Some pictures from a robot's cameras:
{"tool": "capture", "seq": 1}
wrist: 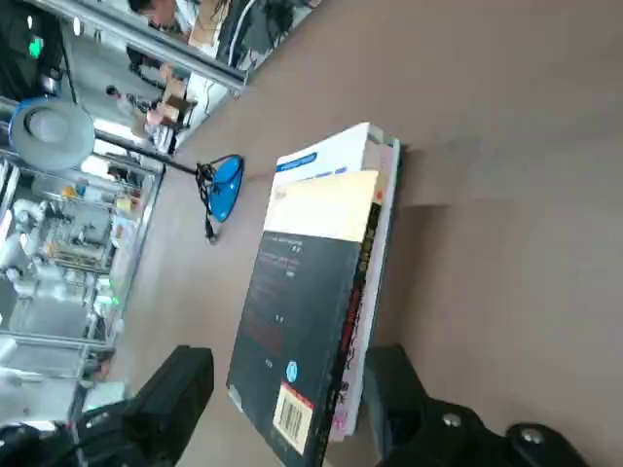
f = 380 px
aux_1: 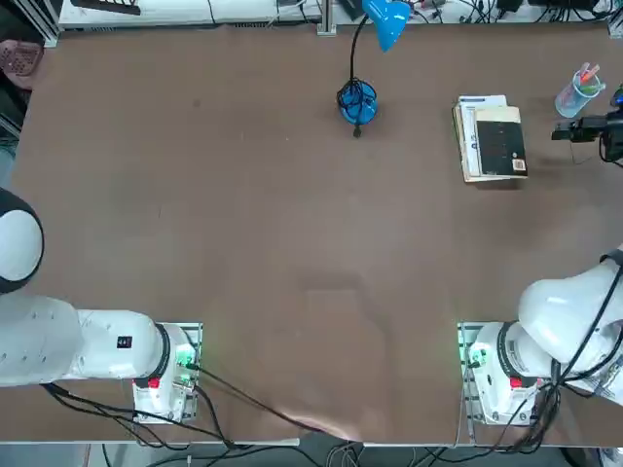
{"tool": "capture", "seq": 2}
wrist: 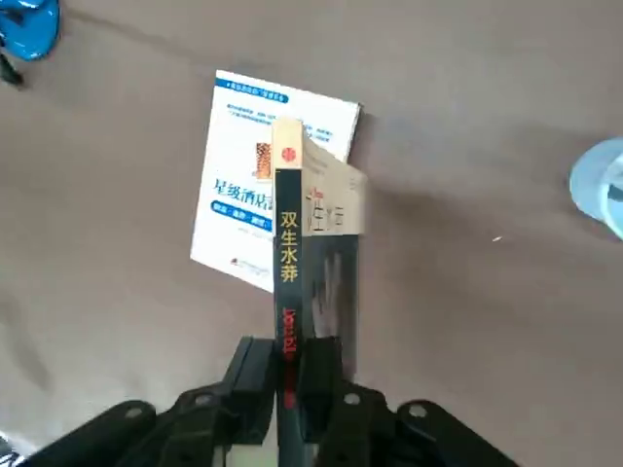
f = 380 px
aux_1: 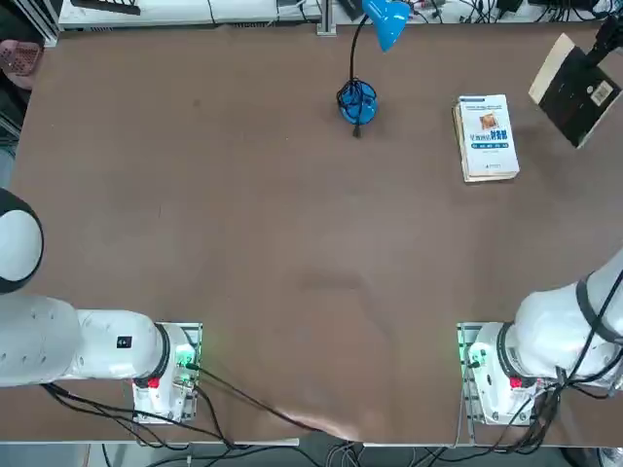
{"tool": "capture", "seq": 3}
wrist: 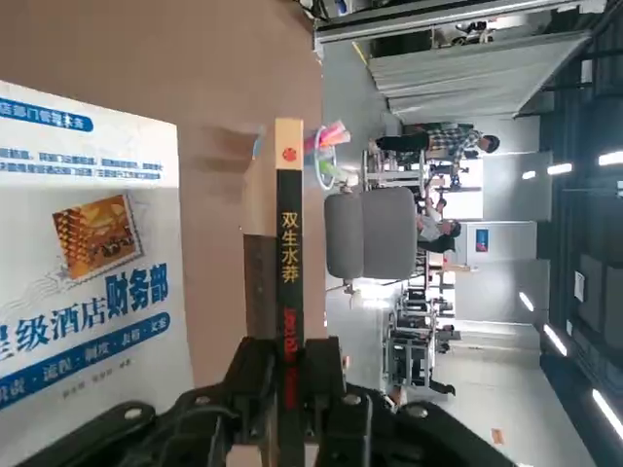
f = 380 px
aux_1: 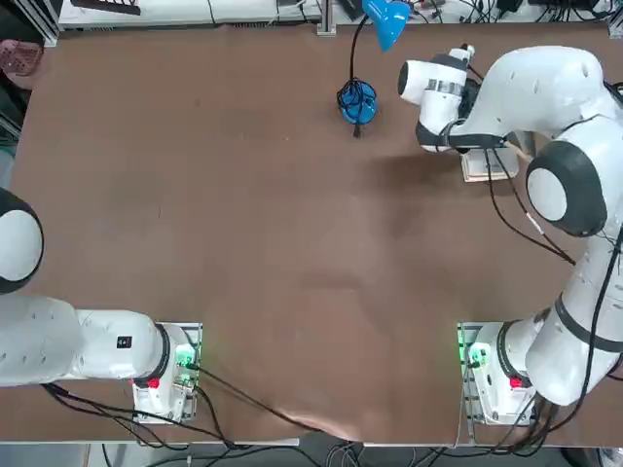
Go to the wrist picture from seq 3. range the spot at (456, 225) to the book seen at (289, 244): 469.4 centimeters.
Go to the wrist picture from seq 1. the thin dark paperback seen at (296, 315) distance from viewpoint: 28.4 centimeters.
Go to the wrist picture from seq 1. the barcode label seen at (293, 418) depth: 25.6 centimeters.
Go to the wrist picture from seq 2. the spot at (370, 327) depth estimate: 48.7 centimeters.
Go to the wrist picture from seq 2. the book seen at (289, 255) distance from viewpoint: 13.3 centimeters.
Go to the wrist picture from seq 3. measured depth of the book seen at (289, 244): 13.1 centimeters.
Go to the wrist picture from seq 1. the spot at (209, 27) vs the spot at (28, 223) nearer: The spot at (209, 27).
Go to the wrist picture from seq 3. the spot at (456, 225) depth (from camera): 450.3 centimeters.
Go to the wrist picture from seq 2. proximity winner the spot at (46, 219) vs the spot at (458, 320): The spot at (458, 320).
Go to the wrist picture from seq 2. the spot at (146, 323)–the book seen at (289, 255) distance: 56.9 centimeters.
